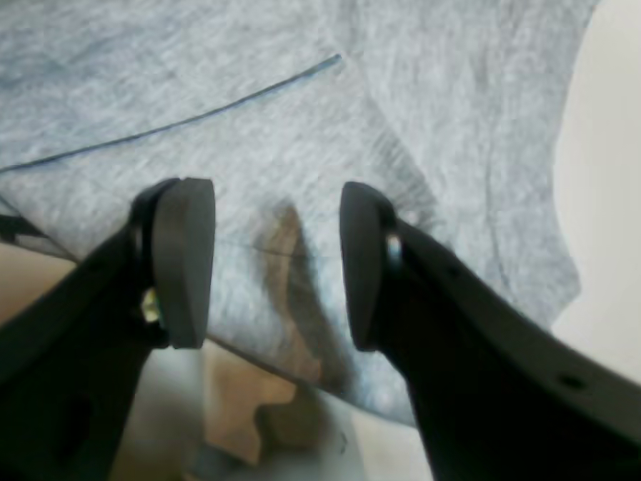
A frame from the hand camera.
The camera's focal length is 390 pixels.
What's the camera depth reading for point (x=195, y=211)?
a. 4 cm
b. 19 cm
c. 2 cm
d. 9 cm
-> d
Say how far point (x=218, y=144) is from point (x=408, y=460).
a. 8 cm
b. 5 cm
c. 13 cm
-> c
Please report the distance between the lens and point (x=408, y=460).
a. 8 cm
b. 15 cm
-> b
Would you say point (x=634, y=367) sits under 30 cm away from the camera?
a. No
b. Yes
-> b
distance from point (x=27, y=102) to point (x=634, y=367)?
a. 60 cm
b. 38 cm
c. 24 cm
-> c
